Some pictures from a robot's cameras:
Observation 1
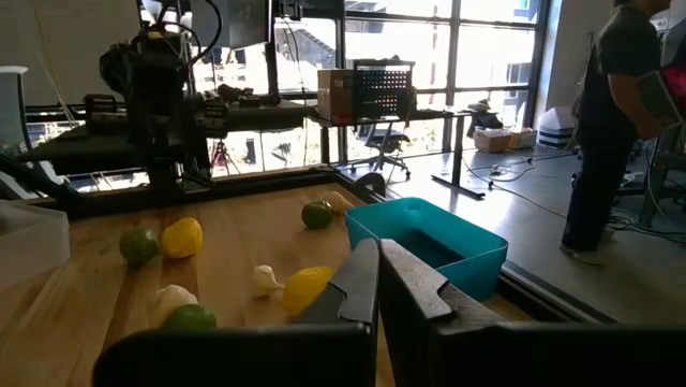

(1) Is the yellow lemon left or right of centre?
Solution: left
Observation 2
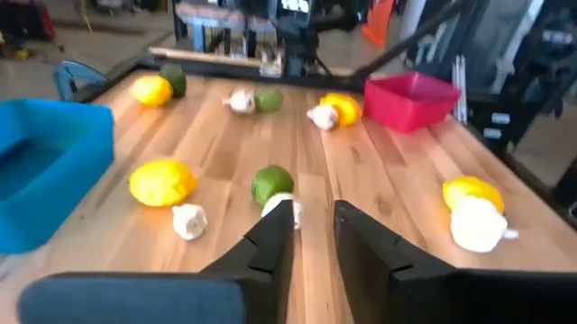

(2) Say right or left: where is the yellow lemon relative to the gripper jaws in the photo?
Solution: right
